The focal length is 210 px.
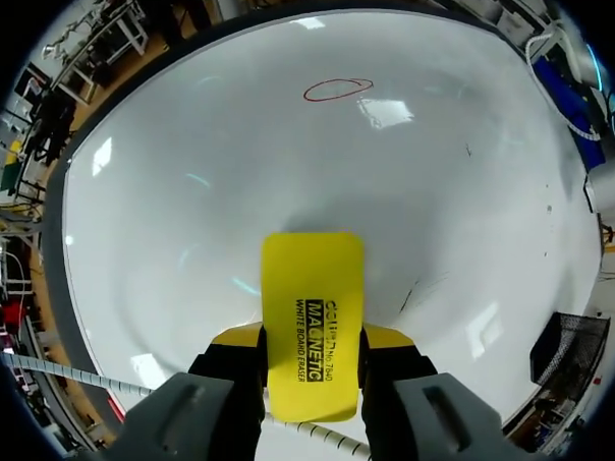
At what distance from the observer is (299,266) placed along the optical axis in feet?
0.338

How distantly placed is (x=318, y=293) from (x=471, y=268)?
0.114 meters

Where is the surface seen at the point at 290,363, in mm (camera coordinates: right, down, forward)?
(-9, 67, 94)

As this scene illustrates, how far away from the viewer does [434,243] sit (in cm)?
12.3

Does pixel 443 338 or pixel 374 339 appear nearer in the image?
pixel 374 339

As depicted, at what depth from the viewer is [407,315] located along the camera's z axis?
118 mm

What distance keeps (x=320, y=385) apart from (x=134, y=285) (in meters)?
0.157

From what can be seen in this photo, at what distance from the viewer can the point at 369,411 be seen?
0.061 metres

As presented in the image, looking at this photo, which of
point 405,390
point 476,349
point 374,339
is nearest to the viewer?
point 405,390

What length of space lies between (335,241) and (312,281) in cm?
2.3

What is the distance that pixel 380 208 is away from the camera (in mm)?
128

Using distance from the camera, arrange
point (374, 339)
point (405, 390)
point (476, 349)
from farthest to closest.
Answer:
point (476, 349), point (374, 339), point (405, 390)

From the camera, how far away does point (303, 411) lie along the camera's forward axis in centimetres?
8.8

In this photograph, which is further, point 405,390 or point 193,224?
point 193,224

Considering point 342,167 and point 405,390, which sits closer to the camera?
point 405,390

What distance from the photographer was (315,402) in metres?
0.089

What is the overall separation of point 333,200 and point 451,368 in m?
0.155

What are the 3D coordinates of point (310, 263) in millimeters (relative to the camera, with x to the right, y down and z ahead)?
(1, 16, 103)

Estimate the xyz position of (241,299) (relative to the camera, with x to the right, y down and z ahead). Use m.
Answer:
(-0.041, 0.043, 0.125)

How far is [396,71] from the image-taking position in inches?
5.60

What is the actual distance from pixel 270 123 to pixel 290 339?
139 mm

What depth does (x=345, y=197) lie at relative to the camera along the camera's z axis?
13.0 centimetres

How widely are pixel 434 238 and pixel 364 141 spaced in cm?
8.0
